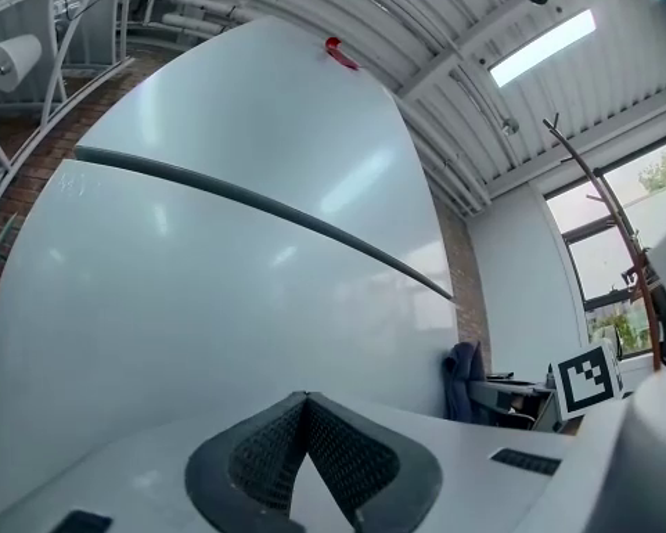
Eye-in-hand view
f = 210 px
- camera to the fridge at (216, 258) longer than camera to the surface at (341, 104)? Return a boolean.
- False
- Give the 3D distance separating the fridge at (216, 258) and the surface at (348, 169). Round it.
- 0.20 m
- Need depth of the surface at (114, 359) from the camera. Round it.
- 0.07 m
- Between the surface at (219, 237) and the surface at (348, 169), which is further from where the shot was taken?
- The surface at (348, 169)
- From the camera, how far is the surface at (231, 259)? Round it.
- 0.13 m
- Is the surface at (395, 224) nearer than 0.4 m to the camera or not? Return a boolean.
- True
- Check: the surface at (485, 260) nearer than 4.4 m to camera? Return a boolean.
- True
